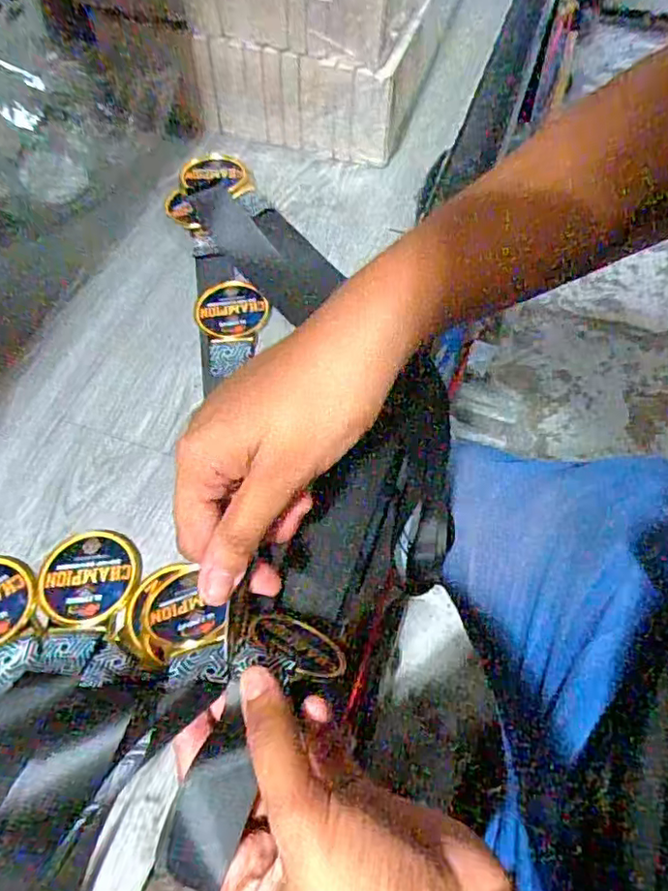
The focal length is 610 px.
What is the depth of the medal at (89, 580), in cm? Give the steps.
Endpoints: (37, 580), (140, 580)
True size ≈ 5.1 cm
Size in pixels = 140 - 37 = 103 px
Depth = focal length · true size / size in pixels = 610 · 5.1 / 103 = 30.2 cm
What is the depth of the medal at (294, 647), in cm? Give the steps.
Endpoints: (256, 617), (343, 674)
True size ≈ 4.9 cm
Size in pixels = √((343 - 256)² + (674 - 617)²) = 104 px
Depth = focal length · true size / size in pixels = 610 · 4.9 / 104 = 28.7 cm
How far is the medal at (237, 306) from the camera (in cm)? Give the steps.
Endpoints: (194, 310), (270, 310)
True size ≈ 4.9 cm
Size in pixels = 270 - 194 = 76 px
Depth = focal length · true size / size in pixels = 610 · 4.9 / 76 = 39.3 cm
